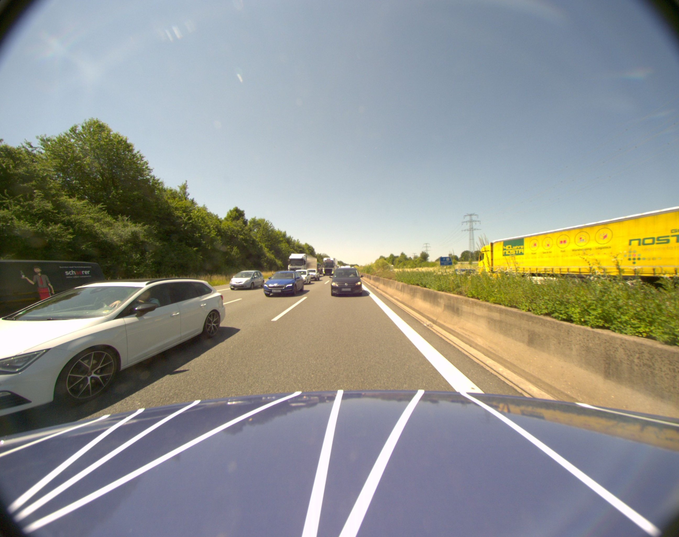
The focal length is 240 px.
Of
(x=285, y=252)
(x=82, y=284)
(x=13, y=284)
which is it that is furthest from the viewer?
(x=285, y=252)

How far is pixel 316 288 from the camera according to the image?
19.9m

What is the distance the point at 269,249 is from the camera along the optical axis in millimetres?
55155

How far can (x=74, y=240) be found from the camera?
1500cm

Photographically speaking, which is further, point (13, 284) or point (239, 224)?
point (239, 224)

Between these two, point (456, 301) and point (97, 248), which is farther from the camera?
point (97, 248)

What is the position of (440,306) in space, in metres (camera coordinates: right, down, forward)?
(2.72, 0.96, 6.52)

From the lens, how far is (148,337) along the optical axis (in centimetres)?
378

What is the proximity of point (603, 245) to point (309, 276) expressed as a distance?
21026 millimetres

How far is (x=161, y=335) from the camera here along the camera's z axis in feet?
13.3

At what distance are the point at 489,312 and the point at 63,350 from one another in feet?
20.2

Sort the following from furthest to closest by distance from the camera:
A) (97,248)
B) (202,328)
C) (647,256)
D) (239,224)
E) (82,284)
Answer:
(239,224) → (97,248) → (647,256) → (82,284) → (202,328)

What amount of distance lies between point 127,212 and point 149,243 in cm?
563

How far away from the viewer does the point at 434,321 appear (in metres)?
6.59

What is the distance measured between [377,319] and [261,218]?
66.8 meters

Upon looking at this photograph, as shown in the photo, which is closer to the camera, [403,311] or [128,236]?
[403,311]

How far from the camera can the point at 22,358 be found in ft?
8.23

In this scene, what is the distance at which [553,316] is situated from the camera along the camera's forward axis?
3.00 metres

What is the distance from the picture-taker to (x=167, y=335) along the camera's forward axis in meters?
4.15

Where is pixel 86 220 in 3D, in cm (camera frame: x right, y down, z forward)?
(-1628, -325, 1527)

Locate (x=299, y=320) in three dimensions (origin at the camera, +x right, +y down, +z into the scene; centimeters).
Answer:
(-139, 162, 792)

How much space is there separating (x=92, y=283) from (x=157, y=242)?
15.8 meters

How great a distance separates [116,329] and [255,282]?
16078 mm
